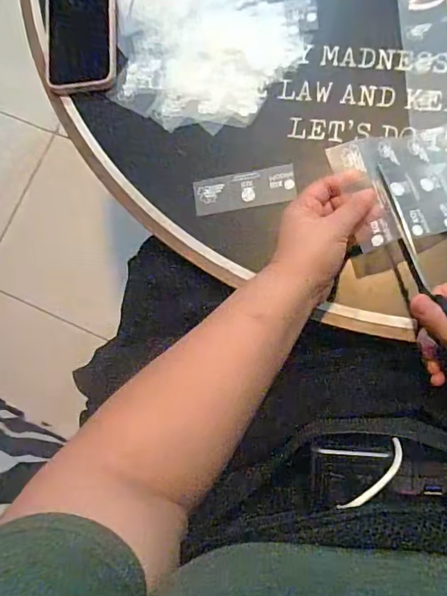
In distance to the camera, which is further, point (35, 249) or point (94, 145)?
point (35, 249)

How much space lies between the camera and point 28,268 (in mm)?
1357

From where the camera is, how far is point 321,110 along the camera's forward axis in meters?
0.484

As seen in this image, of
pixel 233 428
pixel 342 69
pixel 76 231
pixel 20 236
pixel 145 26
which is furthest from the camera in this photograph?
pixel 76 231

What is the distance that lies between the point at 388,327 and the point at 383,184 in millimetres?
130

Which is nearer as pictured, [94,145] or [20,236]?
[94,145]

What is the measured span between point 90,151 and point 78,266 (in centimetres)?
101.4

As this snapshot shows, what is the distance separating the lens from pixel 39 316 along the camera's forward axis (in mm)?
1126

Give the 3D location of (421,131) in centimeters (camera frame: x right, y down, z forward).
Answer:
(19.7, -16.3, 45.7)

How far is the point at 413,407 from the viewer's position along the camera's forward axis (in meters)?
0.356

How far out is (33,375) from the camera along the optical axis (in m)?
1.116

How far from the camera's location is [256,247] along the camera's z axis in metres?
0.465

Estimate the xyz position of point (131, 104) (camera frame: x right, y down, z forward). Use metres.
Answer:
(-0.094, -0.202, 0.531)

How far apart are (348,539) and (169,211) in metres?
0.349

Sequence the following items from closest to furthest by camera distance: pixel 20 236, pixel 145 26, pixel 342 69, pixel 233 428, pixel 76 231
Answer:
pixel 233 428, pixel 342 69, pixel 145 26, pixel 20 236, pixel 76 231

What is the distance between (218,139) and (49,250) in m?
1.033

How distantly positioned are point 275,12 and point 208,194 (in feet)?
0.681

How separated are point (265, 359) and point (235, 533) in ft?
0.422

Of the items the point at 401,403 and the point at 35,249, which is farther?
the point at 35,249

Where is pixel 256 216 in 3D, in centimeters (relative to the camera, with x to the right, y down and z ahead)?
(3.5, -8.0, 47.6)

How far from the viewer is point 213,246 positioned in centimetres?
47.9

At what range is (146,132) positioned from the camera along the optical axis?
0.521 m

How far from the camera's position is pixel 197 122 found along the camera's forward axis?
1.676 feet
